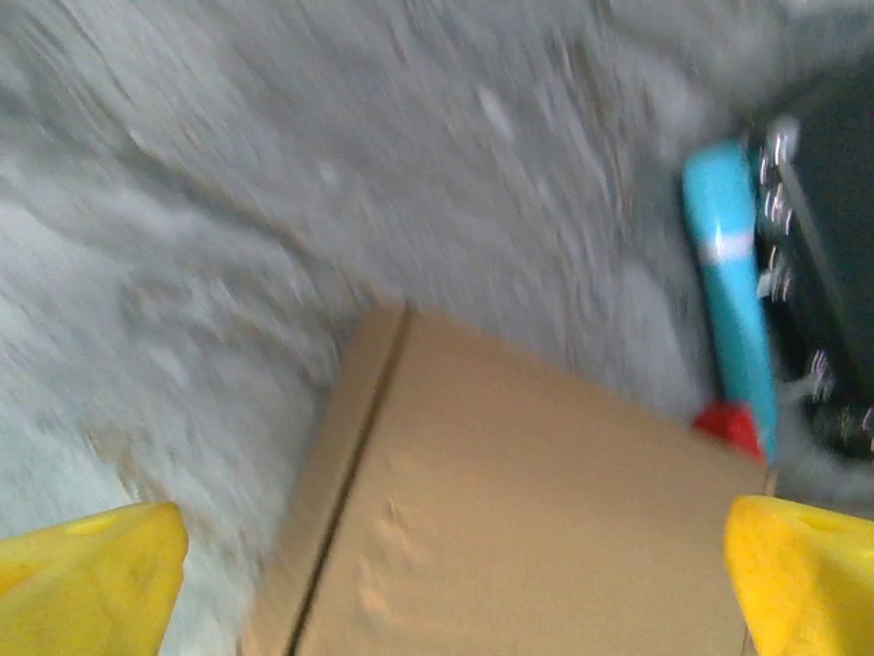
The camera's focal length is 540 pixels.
20 cm forward along the gripper axis — would that still leave it short of the blue tube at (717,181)? -> yes
what depth is the box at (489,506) at -> about 23.2 cm
How much lateral travel brings the tool tip in line with the blue tube? -> 18.1 cm right
Quick one: is the box leftward of the tool tip? -> no
